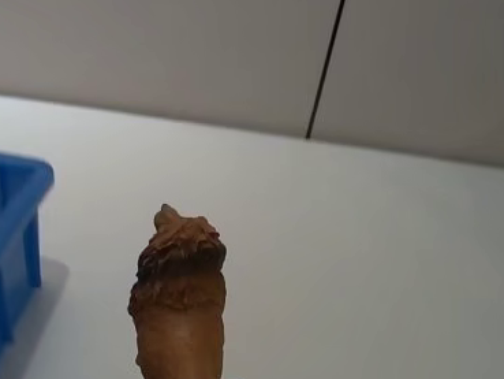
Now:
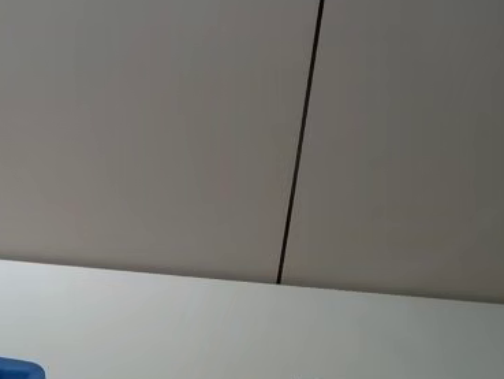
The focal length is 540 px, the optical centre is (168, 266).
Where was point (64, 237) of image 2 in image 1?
[75, 74]
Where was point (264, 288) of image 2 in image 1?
[291, 143]
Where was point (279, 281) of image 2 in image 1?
[309, 135]
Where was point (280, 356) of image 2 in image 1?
[308, 203]
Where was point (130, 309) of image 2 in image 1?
[145, 150]
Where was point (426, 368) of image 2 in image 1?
[466, 225]
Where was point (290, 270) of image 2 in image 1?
[322, 123]
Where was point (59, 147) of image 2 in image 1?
out of view
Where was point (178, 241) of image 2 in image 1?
[200, 84]
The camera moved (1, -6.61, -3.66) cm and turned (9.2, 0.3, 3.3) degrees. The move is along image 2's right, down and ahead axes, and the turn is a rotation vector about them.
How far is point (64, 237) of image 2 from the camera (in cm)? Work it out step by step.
Match in image 1: (75, 74)
Lens distortion: small
Without the rotation = (75, 74) rotated by (-9.2, -0.3, -3.3) degrees = (68, 172)
Parallax in y = 172 − 237 = -65 px
Pixels from centre = 172 − 266 = -94 px
Depth = (focal length × move down − pixels from centre × move ahead) / parallax = (540 × (-6.61) − (-94) × (-3.66)) / (-65) = (-3569.4 − 344.04) / (-65) = -3913.44 / (-65) = 60.2 cm
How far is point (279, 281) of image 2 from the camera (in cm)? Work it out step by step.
Match in image 1: (309, 135)
Lens distortion: small
Without the rotation = (309, 135) rotated by (-9.2, -0.3, -3.3) degrees = (297, 217)
Parallax in y = 217 − 281 = -64 px
Pixels from centre = 217 − 266 = -49 px
Depth = (focal length × move down − pixels from centre × move ahead) / parallax = (540 × (-6.61) − (-49) × (-3.66)) / (-64) = (-3569.4 − 179.34) / (-64) = -3748.74 / (-64) = 58.6 cm
